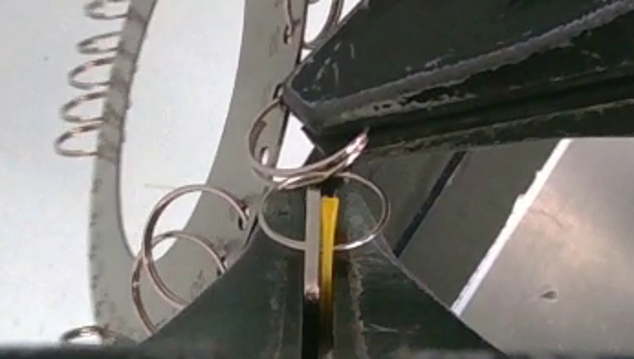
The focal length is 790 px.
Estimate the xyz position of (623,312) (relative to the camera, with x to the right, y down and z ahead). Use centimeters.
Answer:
(22.5, 9.6, 58.3)

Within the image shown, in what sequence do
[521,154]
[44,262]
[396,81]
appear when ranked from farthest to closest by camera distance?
[521,154]
[44,262]
[396,81]

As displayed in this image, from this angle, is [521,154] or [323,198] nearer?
[323,198]

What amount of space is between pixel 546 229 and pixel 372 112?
43.5cm

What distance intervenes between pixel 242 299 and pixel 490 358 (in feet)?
0.193

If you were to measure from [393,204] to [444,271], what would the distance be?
6.4cm

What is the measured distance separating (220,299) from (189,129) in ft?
1.091

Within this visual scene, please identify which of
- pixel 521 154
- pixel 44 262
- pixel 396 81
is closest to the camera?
pixel 396 81

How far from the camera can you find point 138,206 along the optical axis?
16.63 inches

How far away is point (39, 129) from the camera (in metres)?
0.389

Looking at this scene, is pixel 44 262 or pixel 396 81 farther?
pixel 44 262

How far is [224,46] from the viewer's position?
0.406 m

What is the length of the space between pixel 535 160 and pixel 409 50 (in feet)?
1.329

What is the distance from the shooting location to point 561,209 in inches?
20.77

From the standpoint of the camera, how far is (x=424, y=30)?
0.388 feet

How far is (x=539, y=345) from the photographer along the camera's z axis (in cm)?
56.1

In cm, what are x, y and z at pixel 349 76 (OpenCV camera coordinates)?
(0.5, -1.6, 12.1)

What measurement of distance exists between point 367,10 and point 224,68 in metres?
0.290

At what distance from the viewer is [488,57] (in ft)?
0.356

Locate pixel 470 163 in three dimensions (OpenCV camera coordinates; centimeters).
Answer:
(9.4, -1.0, 48.3)

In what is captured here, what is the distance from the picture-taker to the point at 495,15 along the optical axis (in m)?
0.112

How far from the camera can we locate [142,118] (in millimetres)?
407
